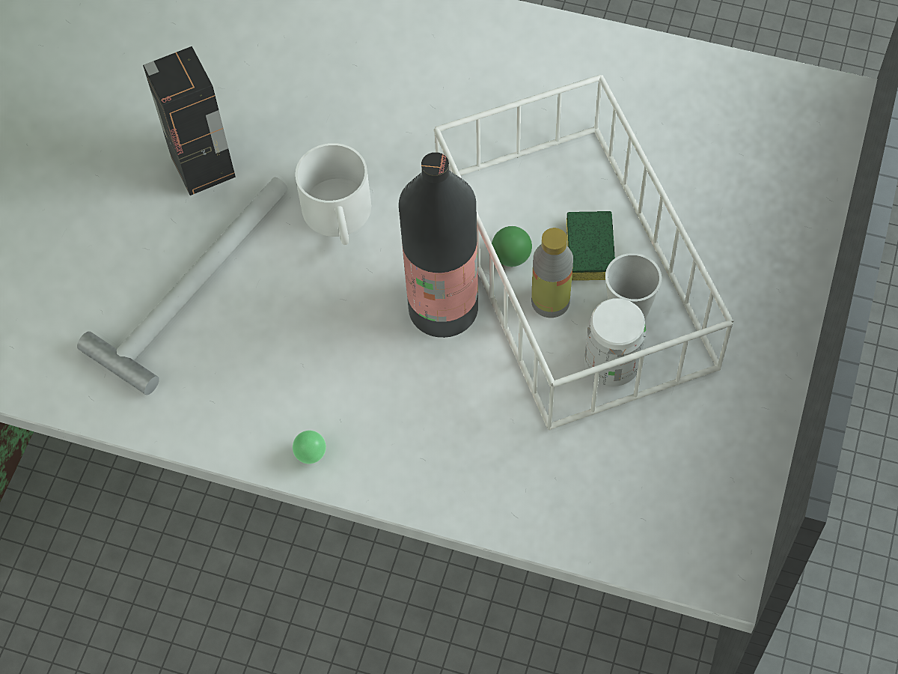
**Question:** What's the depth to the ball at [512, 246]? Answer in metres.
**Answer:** 1.97 metres

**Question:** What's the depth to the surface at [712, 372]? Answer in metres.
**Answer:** 1.93 metres

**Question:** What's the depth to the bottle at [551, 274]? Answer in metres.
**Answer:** 1.89 metres

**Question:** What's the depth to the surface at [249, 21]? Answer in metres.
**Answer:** 2.22 metres

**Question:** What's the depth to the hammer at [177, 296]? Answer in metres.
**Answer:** 1.98 metres

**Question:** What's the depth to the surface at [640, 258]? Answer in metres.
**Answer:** 1.92 metres

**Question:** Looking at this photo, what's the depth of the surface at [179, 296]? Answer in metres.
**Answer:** 1.98 metres

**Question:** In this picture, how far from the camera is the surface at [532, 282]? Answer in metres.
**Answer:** 1.94 metres

